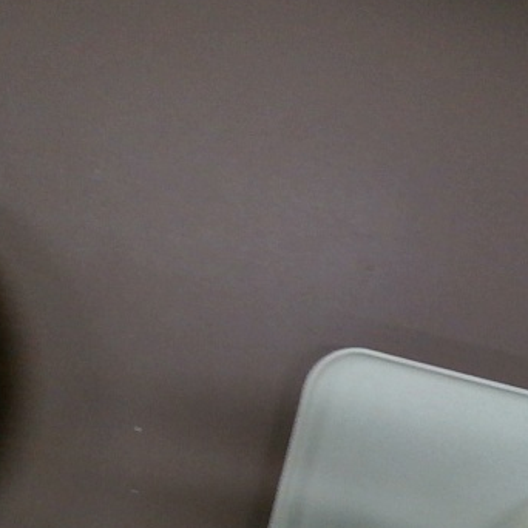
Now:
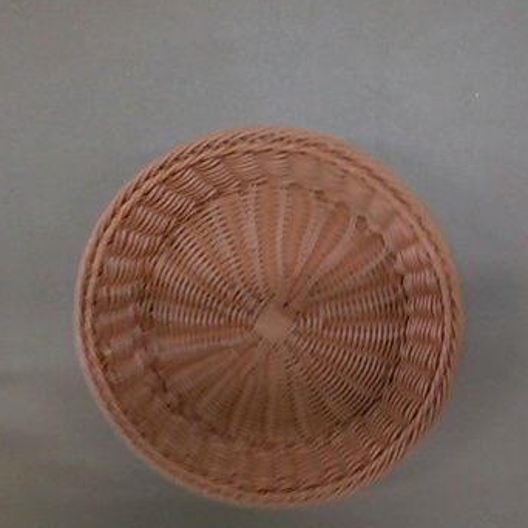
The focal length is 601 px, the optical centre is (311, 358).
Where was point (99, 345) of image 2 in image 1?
out of view
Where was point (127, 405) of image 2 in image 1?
out of view
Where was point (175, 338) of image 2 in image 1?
out of view
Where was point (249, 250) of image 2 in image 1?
out of view
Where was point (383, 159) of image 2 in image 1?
out of view
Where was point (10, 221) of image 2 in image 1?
out of view
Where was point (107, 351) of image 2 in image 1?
out of view
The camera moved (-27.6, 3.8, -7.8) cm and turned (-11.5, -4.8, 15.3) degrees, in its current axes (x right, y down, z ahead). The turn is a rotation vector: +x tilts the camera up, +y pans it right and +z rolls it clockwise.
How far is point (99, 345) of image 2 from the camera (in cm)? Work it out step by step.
Same point in image 1: out of view, so can't triangulate
Depth by eye ≈ 47.1 cm
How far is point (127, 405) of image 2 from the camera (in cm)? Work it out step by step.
Same point in image 1: out of view, so can't triangulate
Depth by eye ≈ 48.6 cm
